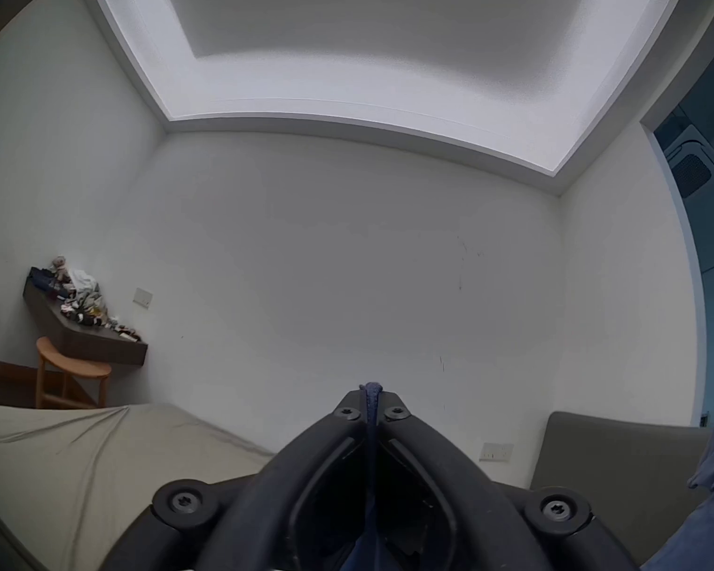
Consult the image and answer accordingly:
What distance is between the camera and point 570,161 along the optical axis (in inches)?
44.37

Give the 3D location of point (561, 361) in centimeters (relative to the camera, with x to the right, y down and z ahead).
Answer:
(109.0, 42.3, 112.5)

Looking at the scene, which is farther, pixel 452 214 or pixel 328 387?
pixel 452 214

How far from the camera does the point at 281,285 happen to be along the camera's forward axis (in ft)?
4.397

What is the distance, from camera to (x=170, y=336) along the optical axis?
1.293 metres

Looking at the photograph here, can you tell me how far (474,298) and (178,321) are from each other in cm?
161.9

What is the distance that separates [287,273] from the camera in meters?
1.356

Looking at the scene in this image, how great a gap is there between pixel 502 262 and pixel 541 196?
0.640 meters

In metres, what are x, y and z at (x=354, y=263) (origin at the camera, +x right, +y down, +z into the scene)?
(-0.012, -0.112, 1.353)

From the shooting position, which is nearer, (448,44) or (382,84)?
(448,44)

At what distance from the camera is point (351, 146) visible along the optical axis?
157.3 cm

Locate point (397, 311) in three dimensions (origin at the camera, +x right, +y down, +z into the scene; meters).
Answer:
(0.194, 0.128, 1.274)

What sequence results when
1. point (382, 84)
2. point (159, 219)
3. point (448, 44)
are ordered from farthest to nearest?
1. point (159, 219)
2. point (382, 84)
3. point (448, 44)

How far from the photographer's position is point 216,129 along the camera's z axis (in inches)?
67.10

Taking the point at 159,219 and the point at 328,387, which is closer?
the point at 328,387

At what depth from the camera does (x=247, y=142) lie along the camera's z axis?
64.83 inches

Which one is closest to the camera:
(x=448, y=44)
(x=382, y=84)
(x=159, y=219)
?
(x=448, y=44)

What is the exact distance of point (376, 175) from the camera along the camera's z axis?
4.908ft

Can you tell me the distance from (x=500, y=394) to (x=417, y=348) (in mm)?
493

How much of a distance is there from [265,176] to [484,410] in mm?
1814

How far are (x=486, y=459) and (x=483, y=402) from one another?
1.020ft

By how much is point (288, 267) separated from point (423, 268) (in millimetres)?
697

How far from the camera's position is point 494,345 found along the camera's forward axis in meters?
1.196
